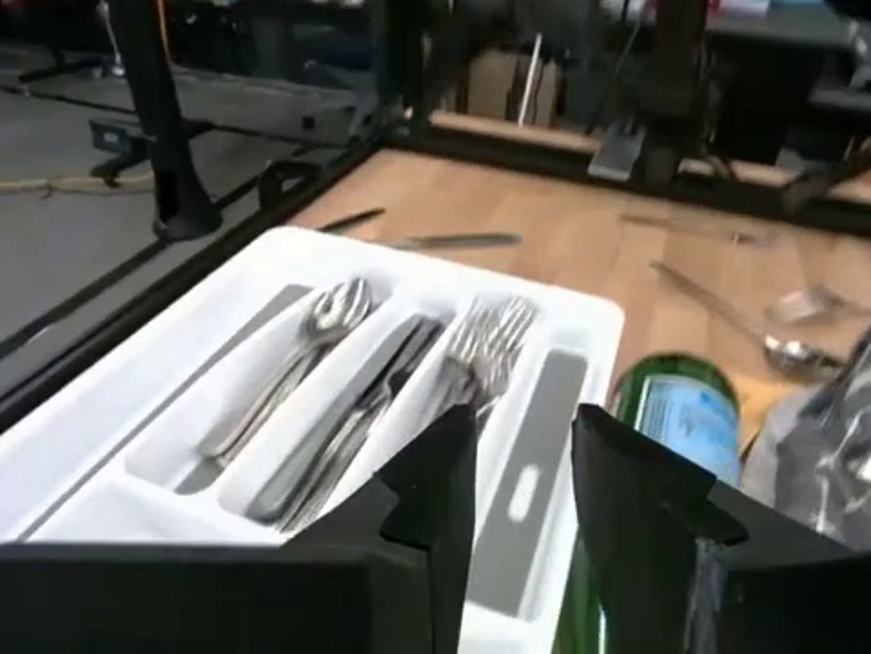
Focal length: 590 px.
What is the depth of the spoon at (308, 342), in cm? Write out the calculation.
True size ≈ 17.8 cm
Endpoints: (203, 454), (366, 281)
Size in the image = √((366 - 203)² + (454 - 281)²) = 238 px
Distance = focal length × true size / size in the image = 590 × 17.8 / 238 = 44.1 cm
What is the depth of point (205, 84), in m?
3.883
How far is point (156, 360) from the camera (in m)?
0.403
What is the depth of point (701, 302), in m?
0.549
